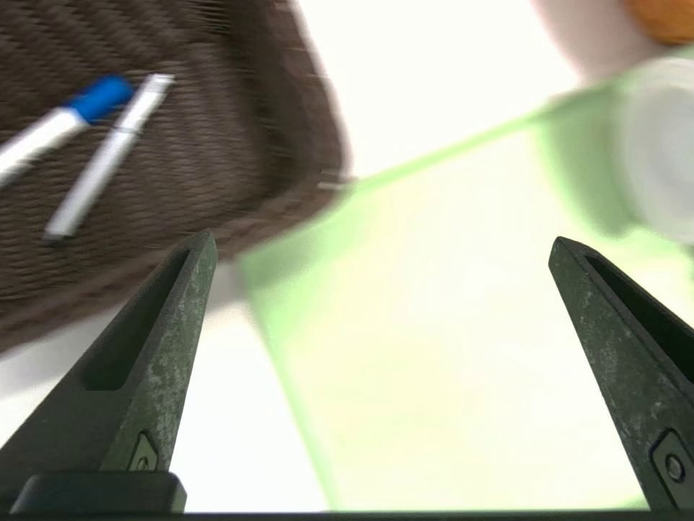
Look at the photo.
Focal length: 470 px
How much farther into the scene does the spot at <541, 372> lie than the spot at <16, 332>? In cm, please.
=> 8.2
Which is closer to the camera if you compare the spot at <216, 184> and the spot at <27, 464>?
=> spot at <27, 464>
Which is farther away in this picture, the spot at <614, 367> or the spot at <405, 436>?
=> spot at <405, 436>
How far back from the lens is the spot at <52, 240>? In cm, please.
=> 31.6
